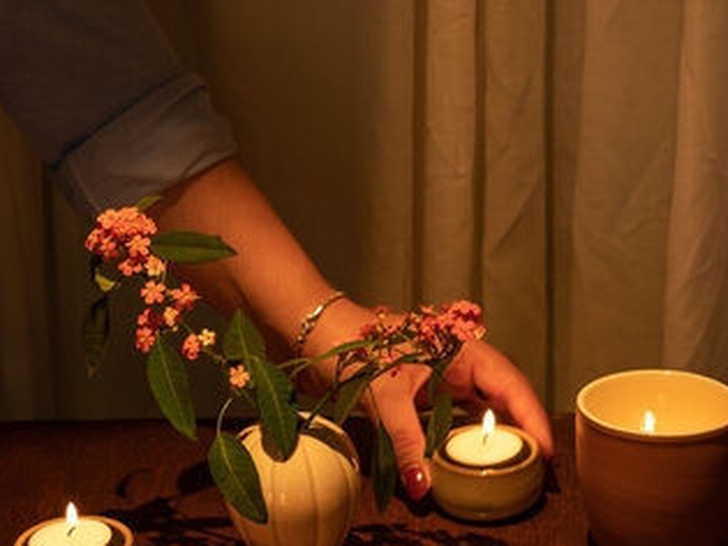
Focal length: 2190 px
Find the distance between the floral sprig and the camera. In millimetres, please. A rough figure will do.
979

